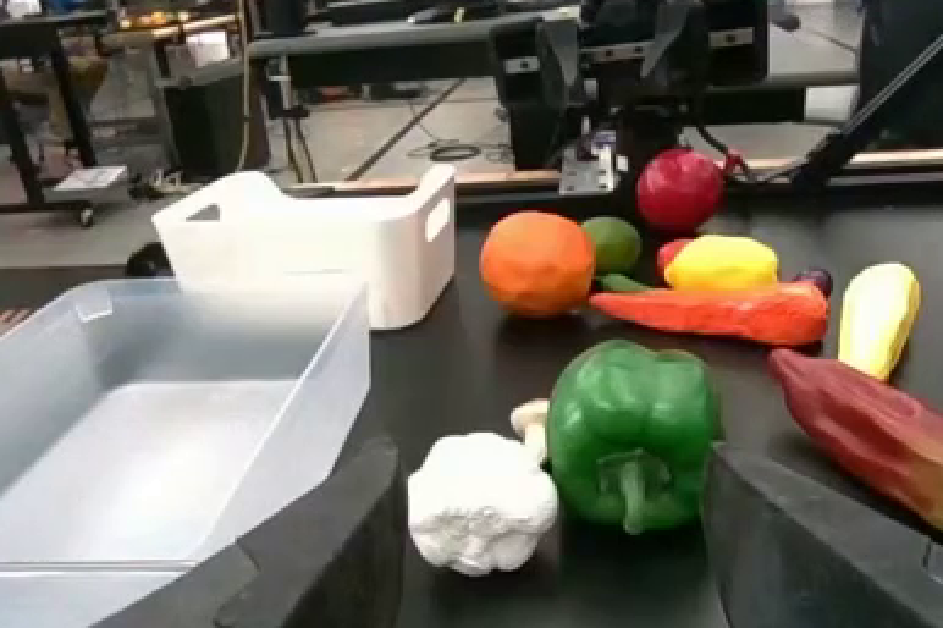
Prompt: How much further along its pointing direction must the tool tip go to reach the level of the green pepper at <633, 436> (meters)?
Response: 0.177 meters

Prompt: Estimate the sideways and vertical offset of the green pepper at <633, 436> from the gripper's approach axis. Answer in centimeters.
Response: 4.6 centimeters right; 8.4 centimeters down

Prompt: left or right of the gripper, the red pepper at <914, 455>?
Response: Right

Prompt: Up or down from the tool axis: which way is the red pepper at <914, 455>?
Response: Down

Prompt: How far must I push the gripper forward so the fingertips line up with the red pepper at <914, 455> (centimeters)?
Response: 18.9 centimeters

